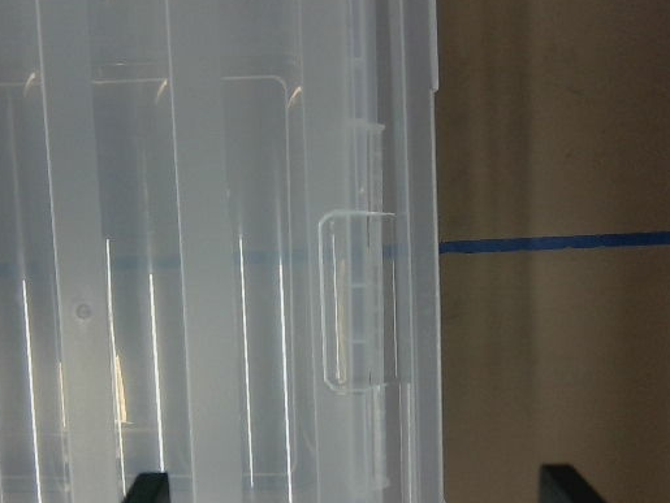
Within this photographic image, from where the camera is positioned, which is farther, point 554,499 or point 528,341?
point 528,341

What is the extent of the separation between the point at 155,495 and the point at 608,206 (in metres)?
0.430

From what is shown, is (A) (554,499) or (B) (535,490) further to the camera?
(B) (535,490)

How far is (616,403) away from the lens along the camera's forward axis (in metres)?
0.479

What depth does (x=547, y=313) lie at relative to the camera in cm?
47.3

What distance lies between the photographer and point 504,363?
1.557 ft

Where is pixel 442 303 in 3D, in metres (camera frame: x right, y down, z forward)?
(0.084, 0.041, 0.471)

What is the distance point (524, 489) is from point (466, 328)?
13.9cm

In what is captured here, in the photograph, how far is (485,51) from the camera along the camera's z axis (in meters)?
0.459

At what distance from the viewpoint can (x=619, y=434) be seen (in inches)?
18.92

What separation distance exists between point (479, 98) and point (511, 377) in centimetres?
21.7

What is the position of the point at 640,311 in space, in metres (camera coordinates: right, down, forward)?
(0.237, 0.047, 0.475)

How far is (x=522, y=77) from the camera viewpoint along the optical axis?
1.513 ft

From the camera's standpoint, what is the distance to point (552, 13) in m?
0.459

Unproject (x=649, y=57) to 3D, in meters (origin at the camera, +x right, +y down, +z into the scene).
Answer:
(0.237, -0.146, 0.463)

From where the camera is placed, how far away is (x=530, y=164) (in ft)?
1.527

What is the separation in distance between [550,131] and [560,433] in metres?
0.235

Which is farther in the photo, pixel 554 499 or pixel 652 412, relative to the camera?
pixel 652 412

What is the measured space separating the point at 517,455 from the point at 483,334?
101mm

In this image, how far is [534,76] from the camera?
46.1cm

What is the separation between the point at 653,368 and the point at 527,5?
11.64 inches
